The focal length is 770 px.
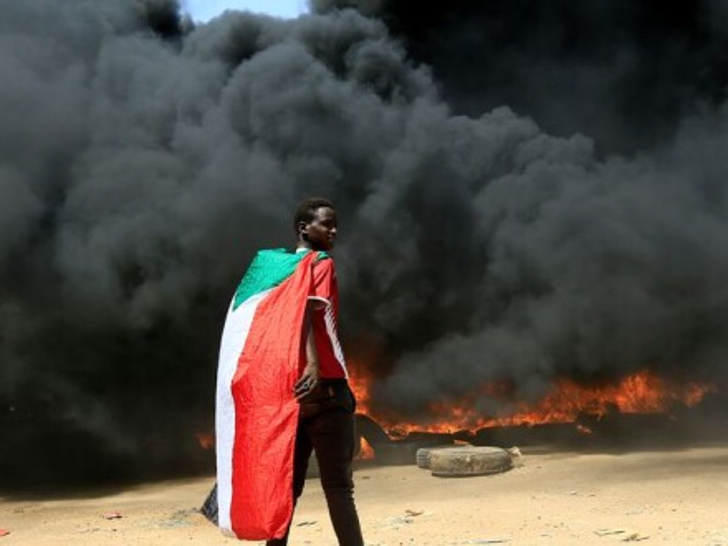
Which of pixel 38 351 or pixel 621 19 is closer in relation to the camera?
pixel 38 351

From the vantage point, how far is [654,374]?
11582 millimetres

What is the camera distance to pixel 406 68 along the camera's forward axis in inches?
554

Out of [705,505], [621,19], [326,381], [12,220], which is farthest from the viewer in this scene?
[621,19]

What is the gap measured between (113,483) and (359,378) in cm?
433

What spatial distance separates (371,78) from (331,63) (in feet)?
2.71

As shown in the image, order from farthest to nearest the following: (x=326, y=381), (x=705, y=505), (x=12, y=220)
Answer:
1. (x=12, y=220)
2. (x=705, y=505)
3. (x=326, y=381)

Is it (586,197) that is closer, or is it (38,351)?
(38,351)

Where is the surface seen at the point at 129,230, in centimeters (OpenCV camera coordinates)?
(-310, -56, 1030)

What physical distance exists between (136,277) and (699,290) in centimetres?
816

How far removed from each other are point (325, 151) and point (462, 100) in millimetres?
4305

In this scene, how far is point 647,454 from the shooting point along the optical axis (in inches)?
306

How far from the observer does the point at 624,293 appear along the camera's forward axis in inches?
445

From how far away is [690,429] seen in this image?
9750mm

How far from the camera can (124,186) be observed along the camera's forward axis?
10.4 m

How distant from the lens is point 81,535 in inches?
210

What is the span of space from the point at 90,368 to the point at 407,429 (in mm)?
4404

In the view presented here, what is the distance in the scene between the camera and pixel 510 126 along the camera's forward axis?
43.5 feet

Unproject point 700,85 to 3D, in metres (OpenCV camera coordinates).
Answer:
(5.95, -3.32, 13.56)

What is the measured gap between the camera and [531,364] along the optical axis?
429 inches

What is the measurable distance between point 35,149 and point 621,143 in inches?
396

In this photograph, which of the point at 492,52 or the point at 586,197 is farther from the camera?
the point at 492,52

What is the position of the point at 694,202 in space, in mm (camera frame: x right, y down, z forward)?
(5152, -1098, 11983)
